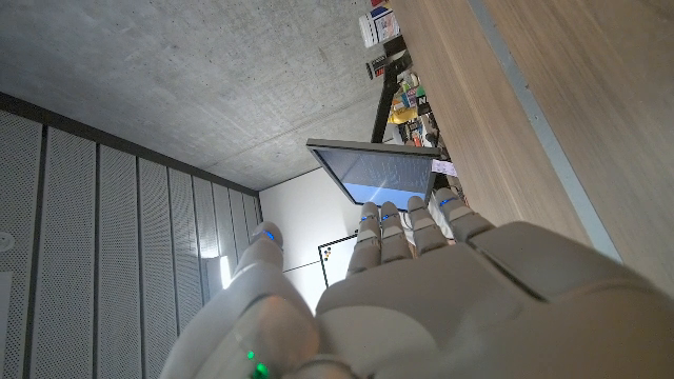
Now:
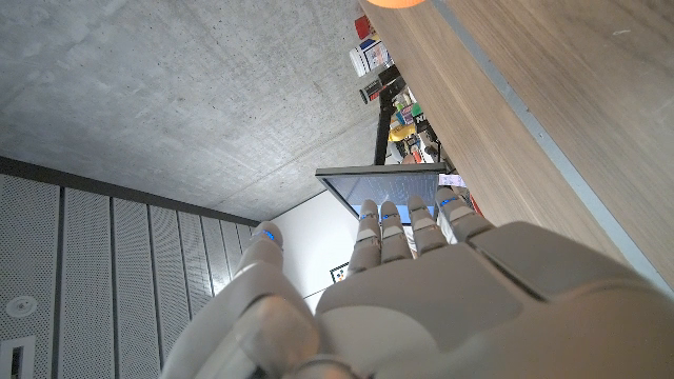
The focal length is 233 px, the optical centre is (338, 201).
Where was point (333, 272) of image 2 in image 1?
[320, 248]
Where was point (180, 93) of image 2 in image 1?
[174, 39]
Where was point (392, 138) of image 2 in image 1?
[394, 120]
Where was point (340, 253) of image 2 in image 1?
[330, 231]
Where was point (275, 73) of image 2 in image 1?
[278, 32]
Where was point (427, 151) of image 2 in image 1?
[427, 138]
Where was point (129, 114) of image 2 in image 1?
[117, 55]
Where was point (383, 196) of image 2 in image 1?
[375, 178]
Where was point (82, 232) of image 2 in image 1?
[65, 175]
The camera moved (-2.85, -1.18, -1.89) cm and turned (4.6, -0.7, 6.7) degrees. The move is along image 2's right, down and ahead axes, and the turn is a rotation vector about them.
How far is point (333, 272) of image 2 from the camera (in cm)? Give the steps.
In image 1: (320, 248)
Lens distortion: small
With the camera's turn undone = (320, 248) rotated by (-4.6, 0.7, -6.7) degrees = (329, 269)
Parallax in x = 329 - 333 = -4 px, too small to triangulate
Depth by eye ≈ 203.7 cm
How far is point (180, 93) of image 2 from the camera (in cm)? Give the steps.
In image 1: (174, 39)
Lens distortion: small, but non-square pixels can throw off triangulation
Depth by eye ≈ 105.5 cm
